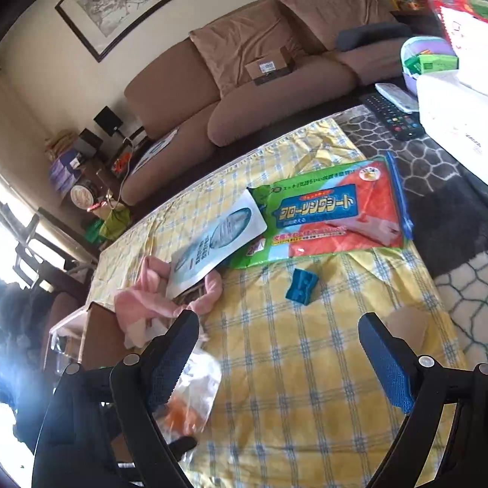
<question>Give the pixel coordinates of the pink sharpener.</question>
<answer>not in this picture</answer>
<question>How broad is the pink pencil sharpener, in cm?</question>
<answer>not found</answer>
